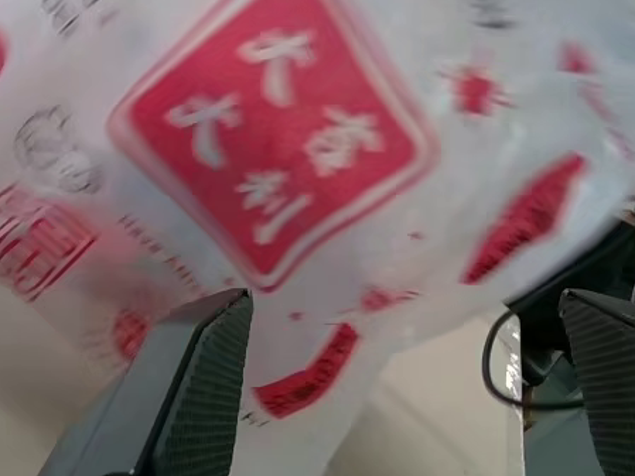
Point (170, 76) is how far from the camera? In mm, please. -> 148 millimetres.
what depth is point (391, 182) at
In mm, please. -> 167 millimetres.
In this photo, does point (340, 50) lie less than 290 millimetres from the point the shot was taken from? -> Yes.
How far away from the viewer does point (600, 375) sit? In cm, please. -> 8.7 centimetres.
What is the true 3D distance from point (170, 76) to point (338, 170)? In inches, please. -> 2.0 inches.
